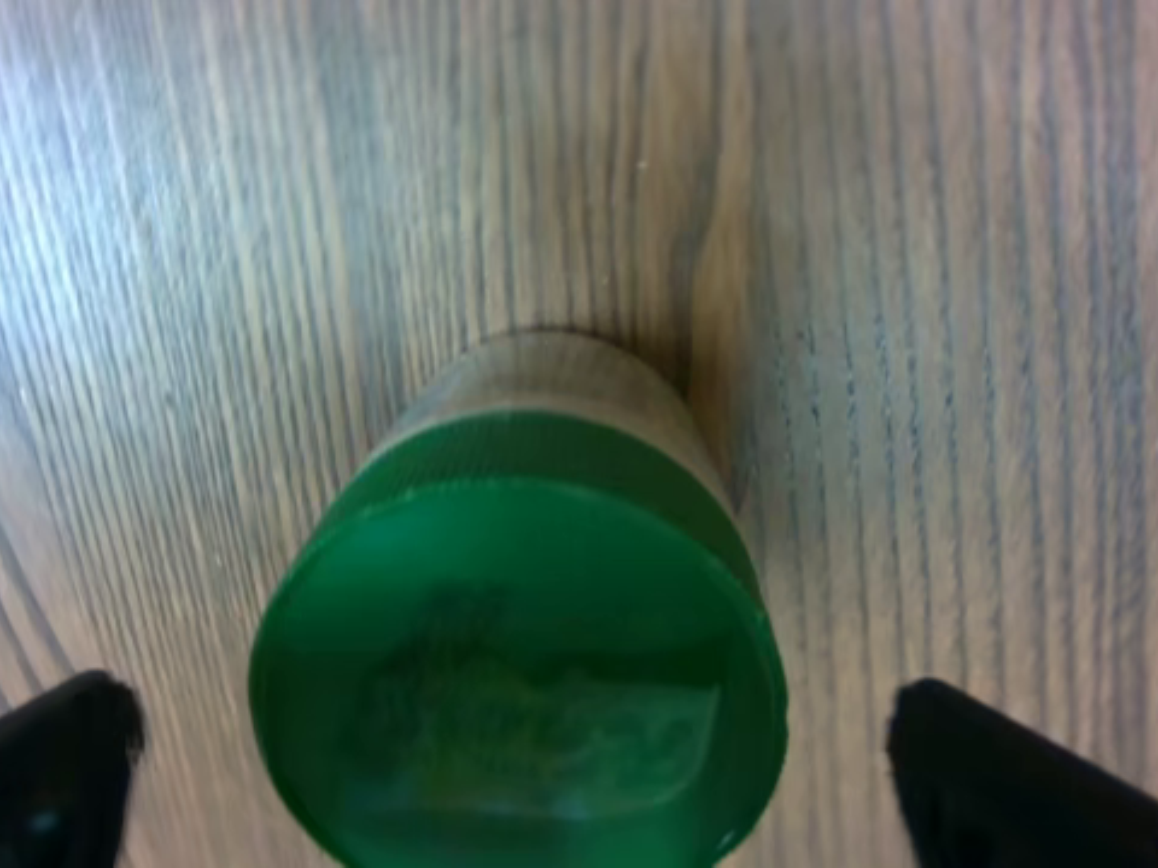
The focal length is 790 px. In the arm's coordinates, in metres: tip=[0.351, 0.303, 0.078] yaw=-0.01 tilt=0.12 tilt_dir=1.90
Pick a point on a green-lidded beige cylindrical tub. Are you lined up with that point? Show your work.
Green-lidded beige cylindrical tub: at (519, 676)
Spot straight below the gripper: (529, 717)
Gap right in the picture ≈ -0.001 m
Gap up in the picture ≈ 0.008 m
Picture right, in the arm's axes = (cos(yaw), sin(yaw)) = (cos(-0.01), sin(-0.01)) = (1.000, -0.010)
Picture up, in the arm's axes = (-sin(yaw), cos(yaw)) = (0.010, 1.000)
Move = gap right · picture right + gap up · picture up = -0.001 · (1.000, -0.010) + 0.008 · (0.010, 1.000) = (-0.001, 0.008) m
New position = tip + move = (0.351, 0.303) + (-0.001, 0.008) = (0.350, 0.311) m
Length of the move = √((-0.001)² + 0.008²) = 0.008 m
Lined up (within 0.02 m)? 0.008 < 0.02, so yes
